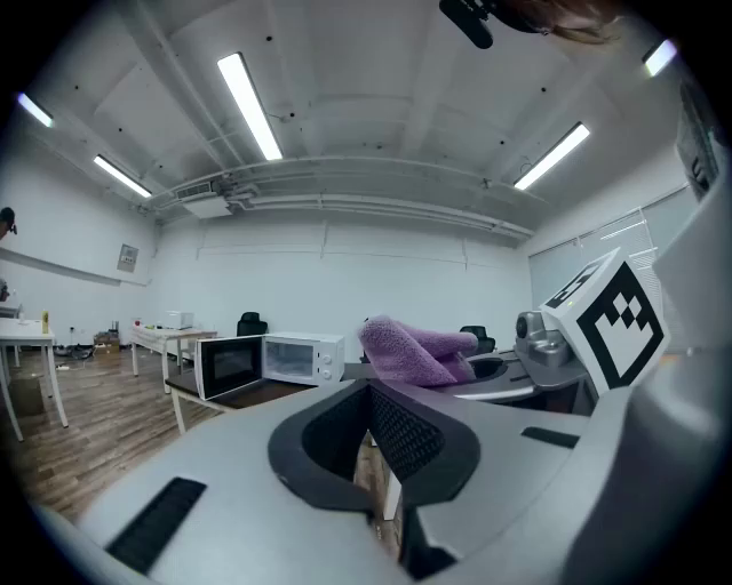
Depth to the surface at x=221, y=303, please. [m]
~2.49 m
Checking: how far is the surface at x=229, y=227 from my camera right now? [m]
~2.70 m
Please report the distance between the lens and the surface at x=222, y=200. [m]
~2.15 m
